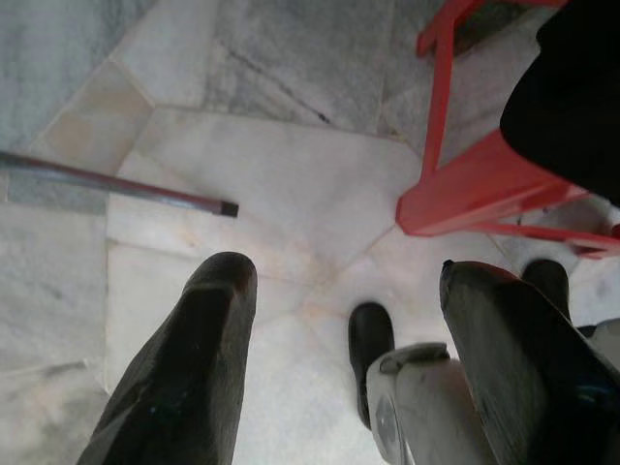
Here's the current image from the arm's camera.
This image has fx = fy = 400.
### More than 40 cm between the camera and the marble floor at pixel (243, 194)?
yep

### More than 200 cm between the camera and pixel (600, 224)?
nope

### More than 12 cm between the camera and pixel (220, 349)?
nope

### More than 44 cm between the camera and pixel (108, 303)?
yep

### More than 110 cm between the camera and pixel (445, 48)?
nope

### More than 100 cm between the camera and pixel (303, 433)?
nope

